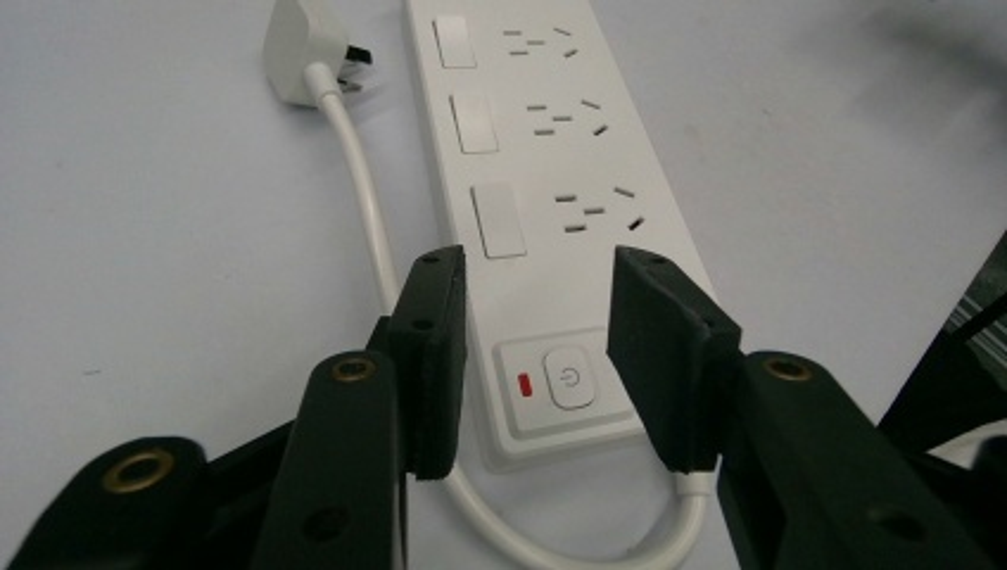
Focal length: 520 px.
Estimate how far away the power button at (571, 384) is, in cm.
15.1
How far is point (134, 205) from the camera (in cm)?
18.5
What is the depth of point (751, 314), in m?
0.21
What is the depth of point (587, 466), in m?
0.17
